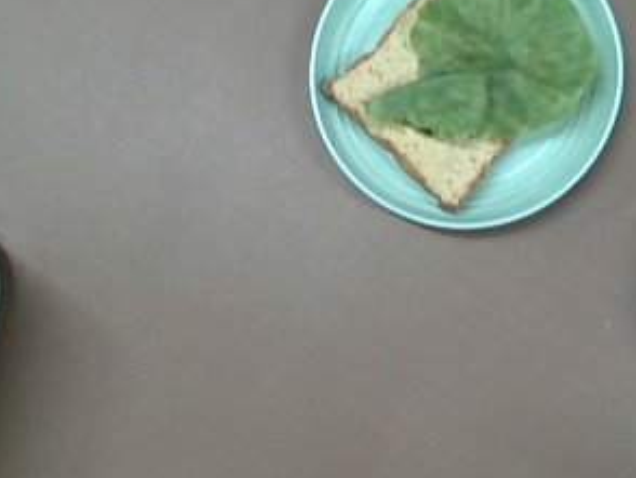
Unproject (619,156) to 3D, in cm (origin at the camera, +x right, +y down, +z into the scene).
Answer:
(19.9, -5.4, 54.2)

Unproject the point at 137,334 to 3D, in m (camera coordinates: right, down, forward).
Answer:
(-0.122, 0.066, 0.580)

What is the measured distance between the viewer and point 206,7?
1.926 ft

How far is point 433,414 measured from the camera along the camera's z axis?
0.55 m

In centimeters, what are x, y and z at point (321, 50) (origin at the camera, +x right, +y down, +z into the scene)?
(0.3, -12.2, 55.7)

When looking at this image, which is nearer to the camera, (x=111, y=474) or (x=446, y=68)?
(x=446, y=68)

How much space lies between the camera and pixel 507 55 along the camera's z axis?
529mm

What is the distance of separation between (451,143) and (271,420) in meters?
0.22

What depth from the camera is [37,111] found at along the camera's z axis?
1.966ft

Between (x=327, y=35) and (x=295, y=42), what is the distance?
29mm

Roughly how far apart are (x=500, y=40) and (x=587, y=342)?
0.20 metres

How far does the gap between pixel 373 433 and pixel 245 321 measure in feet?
0.38

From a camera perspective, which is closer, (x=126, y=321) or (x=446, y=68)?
(x=446, y=68)

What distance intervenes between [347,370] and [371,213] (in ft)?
0.35

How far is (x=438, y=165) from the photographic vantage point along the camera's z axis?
0.54m

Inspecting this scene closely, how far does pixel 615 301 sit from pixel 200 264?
27.8 centimetres

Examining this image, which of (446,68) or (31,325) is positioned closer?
(446,68)

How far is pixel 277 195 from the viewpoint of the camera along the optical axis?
57.2 cm

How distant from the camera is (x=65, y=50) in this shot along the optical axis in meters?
0.60

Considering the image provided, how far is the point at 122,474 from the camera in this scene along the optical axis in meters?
0.58

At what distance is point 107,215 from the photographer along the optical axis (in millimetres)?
588
